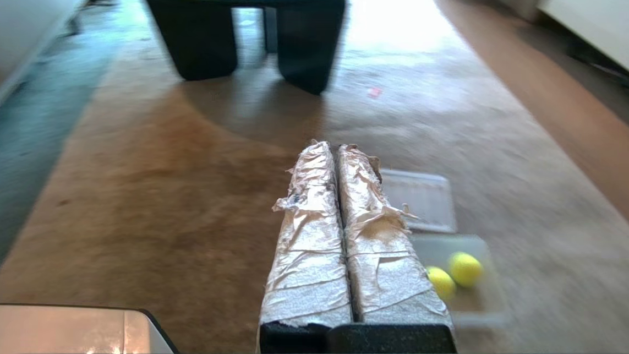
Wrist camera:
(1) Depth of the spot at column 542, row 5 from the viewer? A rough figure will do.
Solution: It's roughly 162 cm from the lens.
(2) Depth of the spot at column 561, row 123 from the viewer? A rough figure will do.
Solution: It's roughly 122 cm from the lens.
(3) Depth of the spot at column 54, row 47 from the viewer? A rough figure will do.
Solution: It's roughly 144 cm from the lens.
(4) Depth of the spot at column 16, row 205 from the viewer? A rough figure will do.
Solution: It's roughly 88 cm from the lens.
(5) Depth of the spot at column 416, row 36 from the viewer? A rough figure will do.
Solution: It's roughly 163 cm from the lens.
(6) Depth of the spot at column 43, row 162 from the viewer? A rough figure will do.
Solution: It's roughly 99 cm from the lens.
